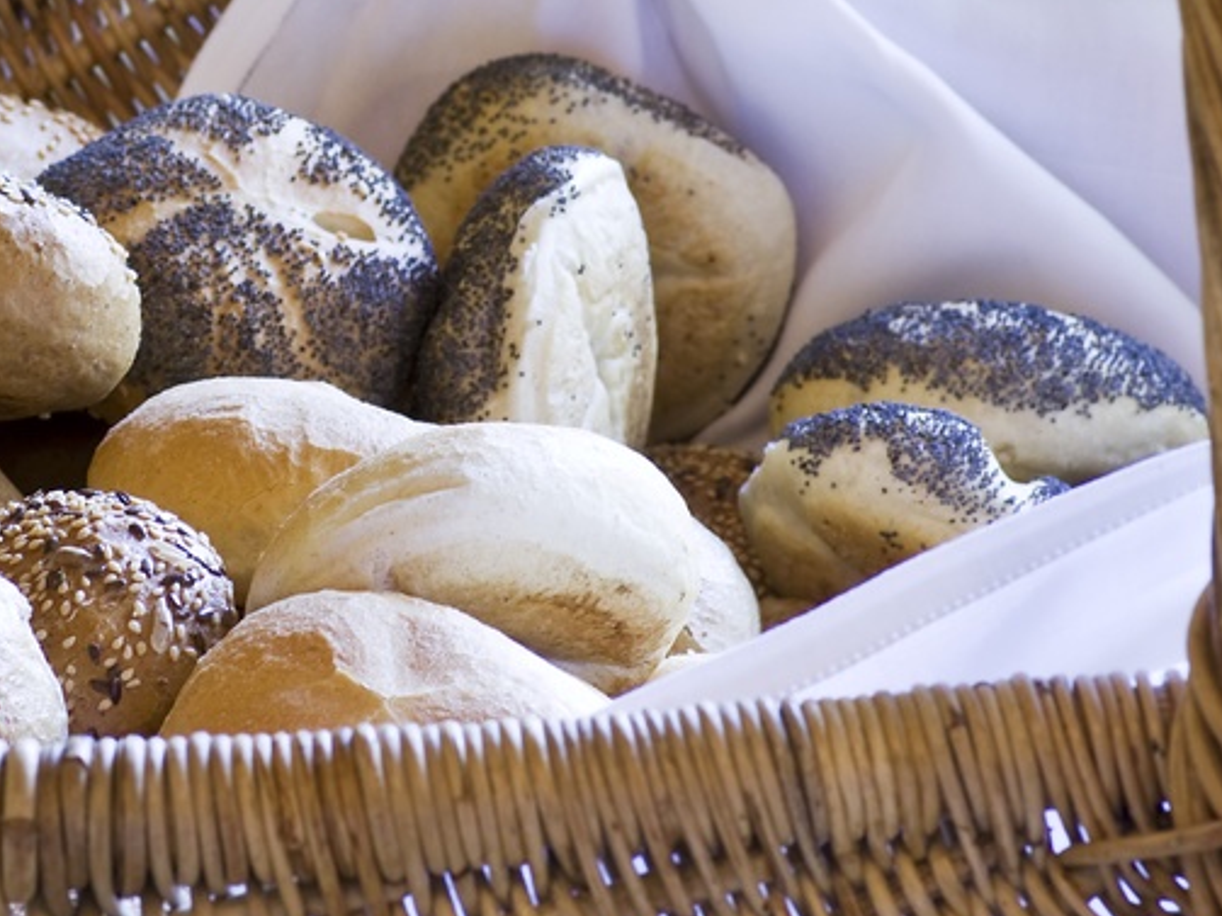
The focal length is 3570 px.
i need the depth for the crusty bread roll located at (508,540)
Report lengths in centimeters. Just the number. 74.1
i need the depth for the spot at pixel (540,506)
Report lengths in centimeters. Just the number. 74.6
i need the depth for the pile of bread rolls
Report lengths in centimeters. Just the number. 81.3
